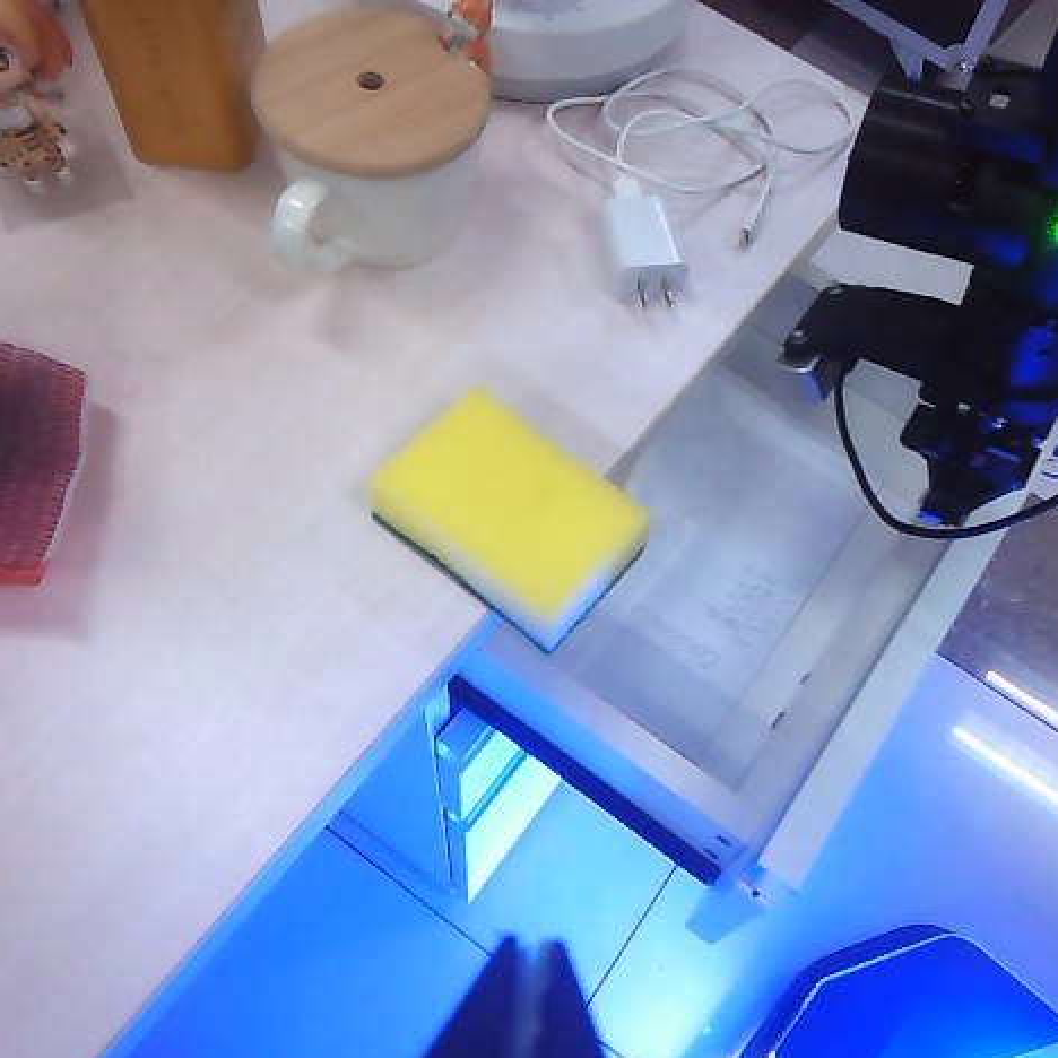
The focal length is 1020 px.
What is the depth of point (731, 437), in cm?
70.5
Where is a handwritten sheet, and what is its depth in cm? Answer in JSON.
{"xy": [738, 597], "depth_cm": 64.9}
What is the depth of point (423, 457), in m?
0.436
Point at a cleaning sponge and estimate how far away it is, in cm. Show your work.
Pixel: (507, 509)
Edges: (413, 437), (609, 589)
Apparent size = sqrt((609 - 413)^2 + (589 - 437)^2) = 248 px
Real size: about 10.7 cm
Depth = focal length * real size / apparent size = 1020 * 10.7 / 248 = 44.0 cm
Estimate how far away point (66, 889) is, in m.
0.369
